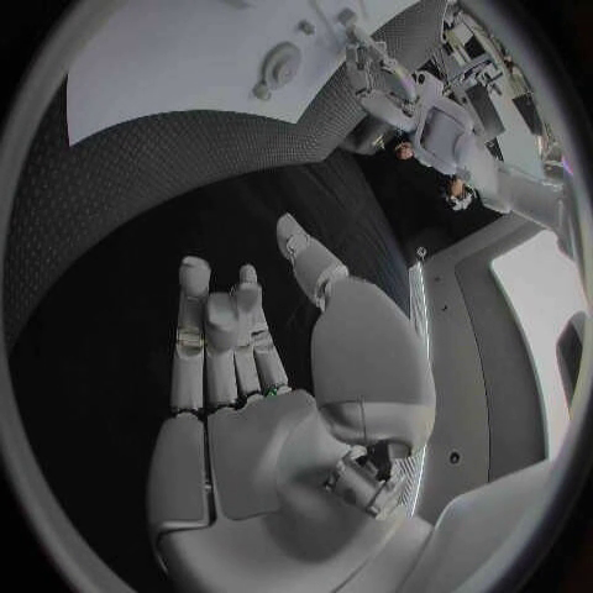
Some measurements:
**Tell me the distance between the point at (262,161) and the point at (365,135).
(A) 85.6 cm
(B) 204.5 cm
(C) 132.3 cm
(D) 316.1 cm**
(C) 132.3 cm

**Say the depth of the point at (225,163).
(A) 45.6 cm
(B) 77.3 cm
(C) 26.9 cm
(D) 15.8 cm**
(C) 26.9 cm

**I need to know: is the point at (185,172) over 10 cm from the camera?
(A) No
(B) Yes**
(B) Yes

